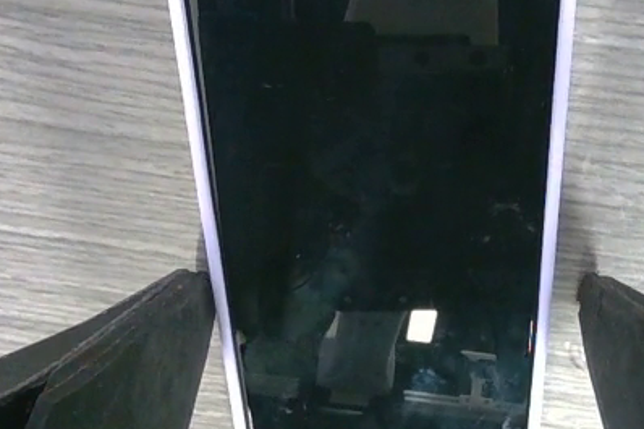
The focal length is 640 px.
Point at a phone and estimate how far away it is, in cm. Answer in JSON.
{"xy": [372, 21], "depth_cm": 12.2}
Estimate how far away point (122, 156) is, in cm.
14.3
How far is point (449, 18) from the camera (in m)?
0.122
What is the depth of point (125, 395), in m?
0.101
